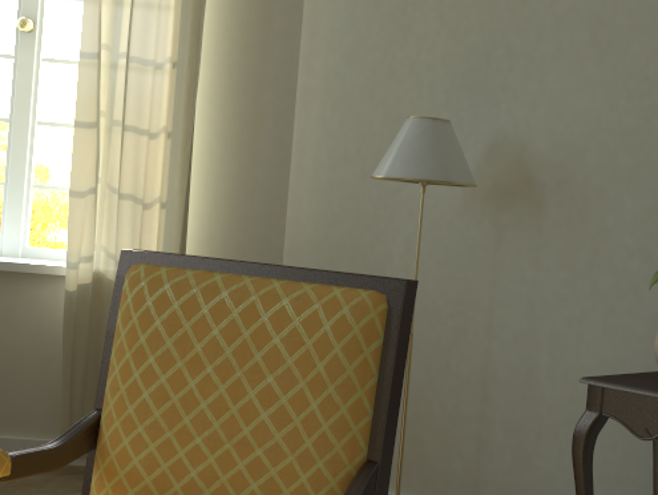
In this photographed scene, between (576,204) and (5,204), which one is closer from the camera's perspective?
(576,204)

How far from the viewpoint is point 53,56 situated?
5.57 metres

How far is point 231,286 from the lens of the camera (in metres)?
2.27

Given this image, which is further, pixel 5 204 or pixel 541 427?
pixel 5 204

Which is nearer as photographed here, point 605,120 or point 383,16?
point 605,120

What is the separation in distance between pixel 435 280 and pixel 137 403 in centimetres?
237

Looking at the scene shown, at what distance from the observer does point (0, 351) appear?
530 centimetres

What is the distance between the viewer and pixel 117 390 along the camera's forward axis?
2.36m

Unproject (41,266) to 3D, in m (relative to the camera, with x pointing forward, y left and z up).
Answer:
(5.23, 1.22, -0.08)

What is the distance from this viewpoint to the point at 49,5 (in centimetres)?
556

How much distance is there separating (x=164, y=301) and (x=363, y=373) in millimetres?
461

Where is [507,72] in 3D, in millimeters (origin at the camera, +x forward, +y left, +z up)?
(4332, -660, 650)

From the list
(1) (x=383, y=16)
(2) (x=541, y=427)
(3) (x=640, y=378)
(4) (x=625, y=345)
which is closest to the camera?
(3) (x=640, y=378)

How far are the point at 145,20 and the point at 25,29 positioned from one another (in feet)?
2.38

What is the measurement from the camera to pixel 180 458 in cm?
226

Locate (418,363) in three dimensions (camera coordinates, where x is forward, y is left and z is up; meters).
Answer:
(4.61, -0.35, -0.46)

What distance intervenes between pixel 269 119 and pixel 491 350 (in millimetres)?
1547

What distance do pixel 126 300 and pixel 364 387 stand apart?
1.86ft

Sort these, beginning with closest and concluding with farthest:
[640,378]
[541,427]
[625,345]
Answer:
[640,378] < [625,345] < [541,427]

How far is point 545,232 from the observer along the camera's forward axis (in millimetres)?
4170

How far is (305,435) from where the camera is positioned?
2119 mm

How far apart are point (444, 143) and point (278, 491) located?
2163 millimetres

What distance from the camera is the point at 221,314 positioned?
226cm
